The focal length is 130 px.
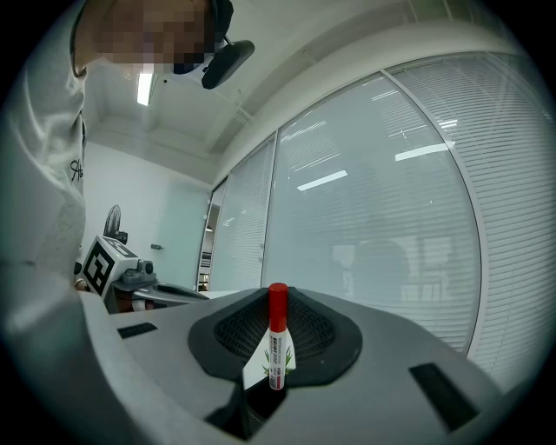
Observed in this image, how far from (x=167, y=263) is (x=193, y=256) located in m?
0.483

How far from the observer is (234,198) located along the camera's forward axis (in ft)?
4.912

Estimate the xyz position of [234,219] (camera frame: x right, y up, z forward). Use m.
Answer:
(-0.470, 0.047, 1.347)

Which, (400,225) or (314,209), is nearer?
(400,225)

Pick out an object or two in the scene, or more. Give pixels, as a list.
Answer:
- white pen (276,340)

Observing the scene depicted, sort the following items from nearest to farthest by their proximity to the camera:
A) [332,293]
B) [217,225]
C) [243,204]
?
[332,293], [243,204], [217,225]

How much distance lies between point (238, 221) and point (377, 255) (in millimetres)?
1170

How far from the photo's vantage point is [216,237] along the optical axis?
1631 mm

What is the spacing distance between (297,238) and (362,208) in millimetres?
368

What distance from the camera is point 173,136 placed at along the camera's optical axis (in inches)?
81.82

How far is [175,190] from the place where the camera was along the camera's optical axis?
80.82 inches

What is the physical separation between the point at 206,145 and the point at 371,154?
3.180 metres

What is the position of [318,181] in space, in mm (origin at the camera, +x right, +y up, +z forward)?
(221, 242, 707)

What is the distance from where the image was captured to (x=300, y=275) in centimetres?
65.5

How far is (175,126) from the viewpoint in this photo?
2012 mm

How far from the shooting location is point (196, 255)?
218.5 cm

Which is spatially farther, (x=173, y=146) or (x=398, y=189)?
(x=173, y=146)

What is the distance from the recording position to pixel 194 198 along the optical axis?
2286mm
